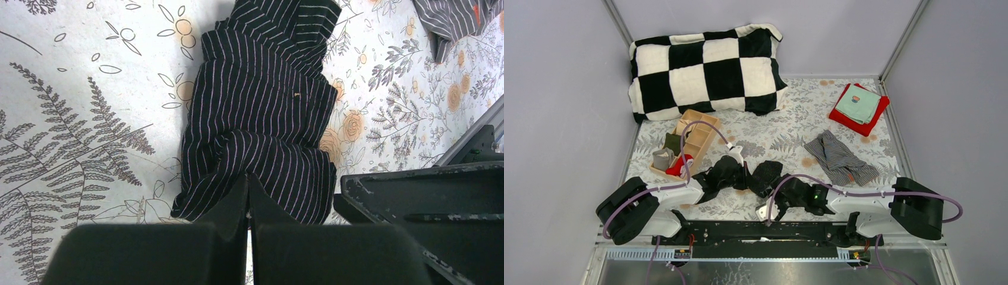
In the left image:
Question: Tell me how far it is between the cloth at (x=260, y=119) and point (x=435, y=270).
A) 9.9 in
B) 2.2 in
C) 4.7 in
Answer: C) 4.7 in

Question: Tell me how far it is between point (x=225, y=203) and point (x=370, y=126).
A) 17.4 in
B) 8.0 in
Answer: B) 8.0 in

Question: Tell me how far it is between point (x=435, y=179) and point (x=260, y=211).
A) 3.9 in
B) 2.4 in
C) 1.5 in
Answer: A) 3.9 in

Question: Tell me how far it is between point (x=477, y=256) and point (x=63, y=142).
A) 19.6 in
B) 5.0 in
C) 12.4 in
D) 7.9 in
Answer: D) 7.9 in

Question: What's the distance to the cloth at (x=260, y=119) from the camera position?
A) 1.8 in
B) 6.4 in
C) 3.4 in
D) 12.0 in
Answer: B) 6.4 in

